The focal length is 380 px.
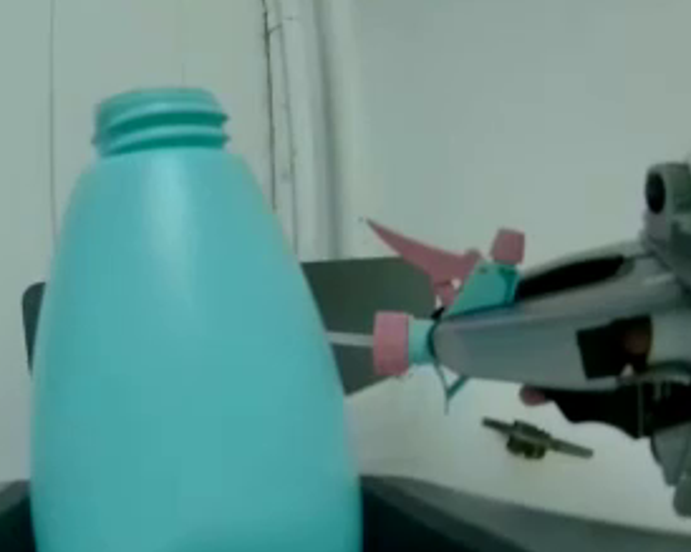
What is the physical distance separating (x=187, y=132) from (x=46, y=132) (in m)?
0.600

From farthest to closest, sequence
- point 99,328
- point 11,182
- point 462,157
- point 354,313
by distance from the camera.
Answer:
point 462,157 > point 354,313 > point 11,182 > point 99,328

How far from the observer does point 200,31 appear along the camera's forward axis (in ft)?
2.238

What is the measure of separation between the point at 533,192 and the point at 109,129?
0.996 m

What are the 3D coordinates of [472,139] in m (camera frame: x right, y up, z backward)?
(0.323, 0.327, -0.967)

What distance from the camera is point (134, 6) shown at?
0.554 meters

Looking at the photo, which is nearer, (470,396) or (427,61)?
(470,396)

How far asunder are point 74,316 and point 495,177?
3.347 feet

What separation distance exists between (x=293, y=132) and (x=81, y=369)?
0.816m

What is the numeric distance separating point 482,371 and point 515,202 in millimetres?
876

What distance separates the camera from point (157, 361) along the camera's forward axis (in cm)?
5.1

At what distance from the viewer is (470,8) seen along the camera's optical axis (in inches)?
36.19

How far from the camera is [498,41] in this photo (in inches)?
35.63

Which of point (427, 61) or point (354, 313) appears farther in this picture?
point (427, 61)

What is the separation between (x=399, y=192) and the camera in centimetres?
107.1

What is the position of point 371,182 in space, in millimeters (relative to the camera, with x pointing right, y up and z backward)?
(79, 258, -1098)

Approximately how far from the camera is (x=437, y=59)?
3.202 feet

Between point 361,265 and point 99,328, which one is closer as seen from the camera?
point 99,328

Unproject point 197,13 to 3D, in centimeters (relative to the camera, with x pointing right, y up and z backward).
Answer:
(-26.2, 56.0, -67.4)

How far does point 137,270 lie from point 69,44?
68.8cm

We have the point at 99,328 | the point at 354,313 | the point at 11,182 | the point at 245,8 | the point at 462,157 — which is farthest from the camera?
the point at 462,157

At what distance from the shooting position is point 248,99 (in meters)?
0.799

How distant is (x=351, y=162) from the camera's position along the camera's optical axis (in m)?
0.987
